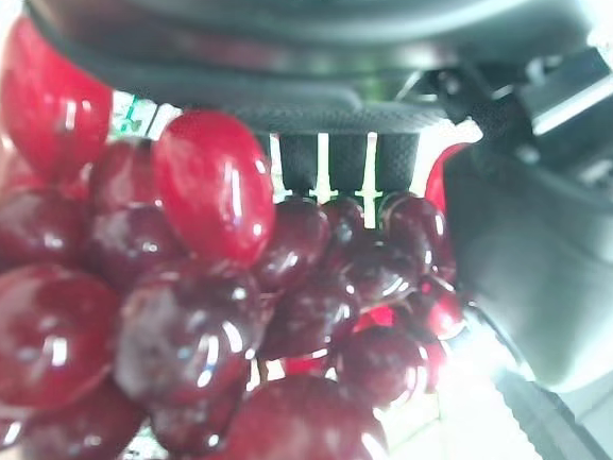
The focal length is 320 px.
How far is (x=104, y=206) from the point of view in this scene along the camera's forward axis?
2.96 inches

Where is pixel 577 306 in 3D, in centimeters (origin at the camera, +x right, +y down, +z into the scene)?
(5.3, 1.5, 6.1)

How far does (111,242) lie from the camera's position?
0.07 metres

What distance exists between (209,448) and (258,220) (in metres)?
0.05

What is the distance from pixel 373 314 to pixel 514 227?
50 millimetres

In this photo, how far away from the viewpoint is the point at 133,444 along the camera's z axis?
66 millimetres

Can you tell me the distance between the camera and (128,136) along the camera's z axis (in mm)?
82

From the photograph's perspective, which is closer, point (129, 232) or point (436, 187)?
point (129, 232)

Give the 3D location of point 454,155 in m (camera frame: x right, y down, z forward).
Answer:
(0.034, -0.017, 0.072)

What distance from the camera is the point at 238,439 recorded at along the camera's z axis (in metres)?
0.07

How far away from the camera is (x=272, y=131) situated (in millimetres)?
99

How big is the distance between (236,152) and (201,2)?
0.088ft

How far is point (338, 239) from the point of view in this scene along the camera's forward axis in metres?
0.11

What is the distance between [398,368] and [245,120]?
76 millimetres

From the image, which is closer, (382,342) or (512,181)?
(512,181)

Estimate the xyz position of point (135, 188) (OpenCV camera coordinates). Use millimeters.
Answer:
(-39, -9, 75)

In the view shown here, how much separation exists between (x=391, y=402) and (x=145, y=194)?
0.08 metres

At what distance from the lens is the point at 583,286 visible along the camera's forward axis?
0.06 m

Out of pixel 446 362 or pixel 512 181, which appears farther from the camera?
pixel 446 362

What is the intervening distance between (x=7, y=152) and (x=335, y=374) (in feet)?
0.32

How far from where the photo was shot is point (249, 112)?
0.253ft
